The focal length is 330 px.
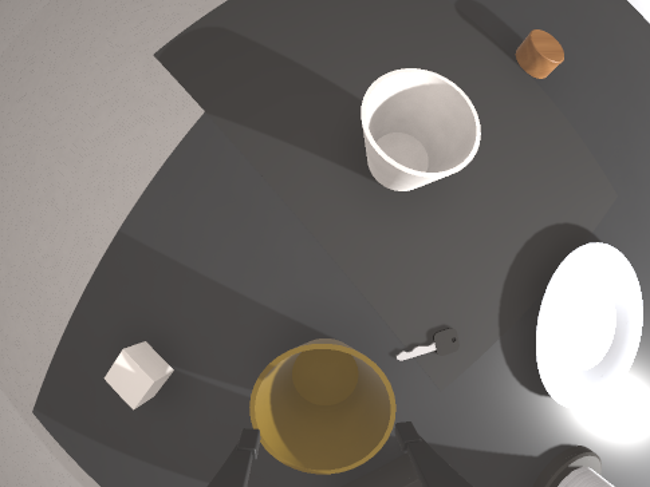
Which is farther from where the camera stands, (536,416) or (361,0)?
(361,0)

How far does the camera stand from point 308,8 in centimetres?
27.8

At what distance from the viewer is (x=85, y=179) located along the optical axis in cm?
115.3

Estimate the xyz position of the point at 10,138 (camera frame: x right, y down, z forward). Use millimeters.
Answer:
(-1736, -654, 1202)

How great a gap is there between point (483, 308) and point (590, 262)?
120 mm

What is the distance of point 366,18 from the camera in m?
0.276

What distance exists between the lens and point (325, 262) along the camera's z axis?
25.3cm

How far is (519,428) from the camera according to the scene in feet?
0.771

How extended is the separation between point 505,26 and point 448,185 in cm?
21.8

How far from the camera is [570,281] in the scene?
0.781ft

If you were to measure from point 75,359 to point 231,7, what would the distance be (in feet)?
1.292

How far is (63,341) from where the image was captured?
9.87 inches

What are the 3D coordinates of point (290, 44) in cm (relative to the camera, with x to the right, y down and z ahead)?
(-3.0, -18.7, 27.3)

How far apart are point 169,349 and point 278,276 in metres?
0.114

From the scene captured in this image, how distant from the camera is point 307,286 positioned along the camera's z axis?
25.2cm
